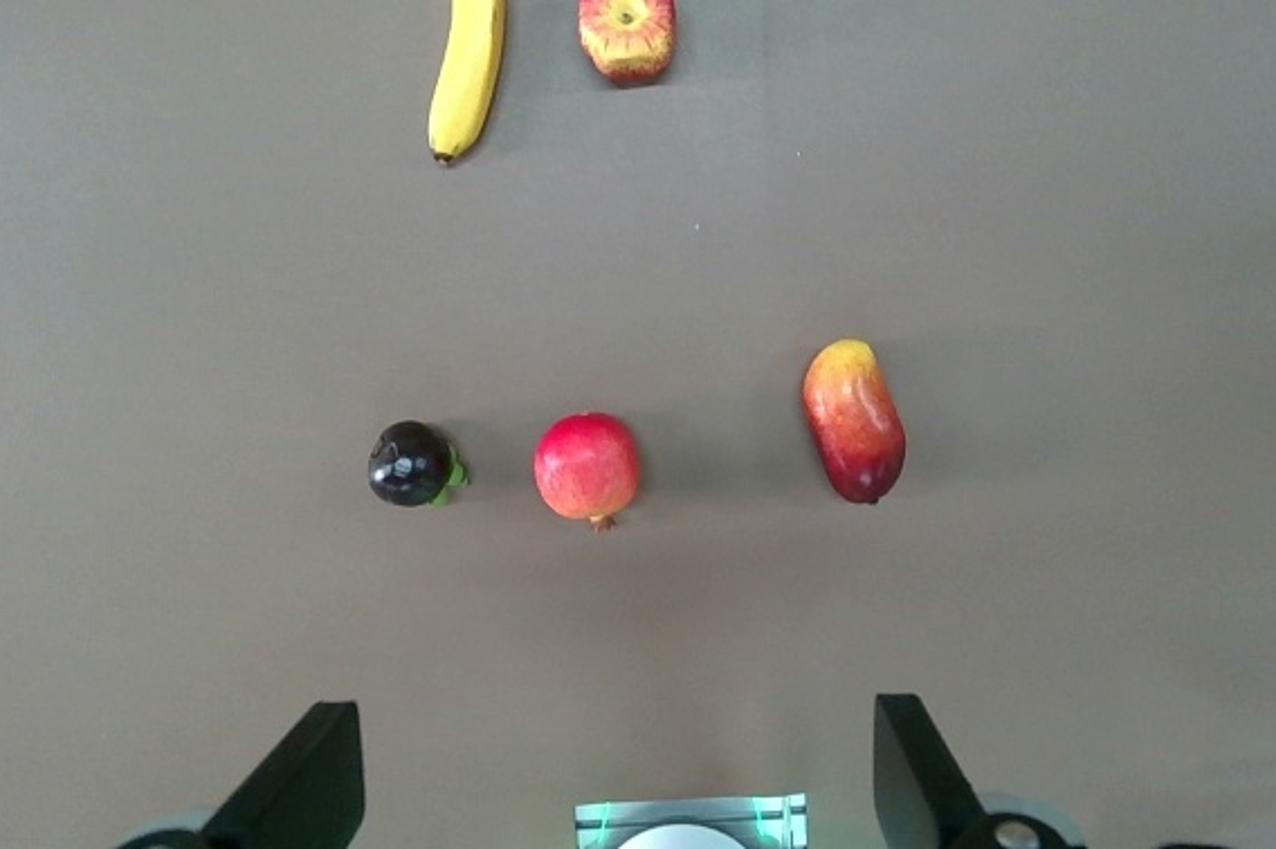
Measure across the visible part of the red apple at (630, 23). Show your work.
Real span ~ 6.0 cm
Opposite edges: (580, 23), (675, 23)
Span in the image = 675 - 580 = 95 px
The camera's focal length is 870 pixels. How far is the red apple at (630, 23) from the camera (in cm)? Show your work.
Depth = focal length * real span / span in the image = 870 * 6.0 / 95 = 54.9 cm
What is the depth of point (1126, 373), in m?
0.659
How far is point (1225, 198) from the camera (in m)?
0.633
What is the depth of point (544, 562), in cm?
69.1
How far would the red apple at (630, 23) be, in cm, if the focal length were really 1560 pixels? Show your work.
Depth = focal length * real span / span in the image = 1560 * 6.0 / 95 = 98.5 cm
